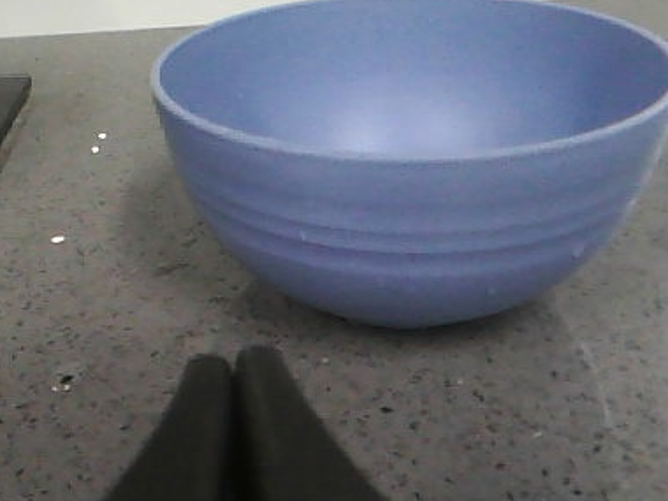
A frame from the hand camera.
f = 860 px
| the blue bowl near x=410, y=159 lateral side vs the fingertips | right |
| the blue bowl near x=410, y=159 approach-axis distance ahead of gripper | 8.0 centimetres |
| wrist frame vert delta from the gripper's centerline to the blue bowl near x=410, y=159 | up by 0.9 centimetres |
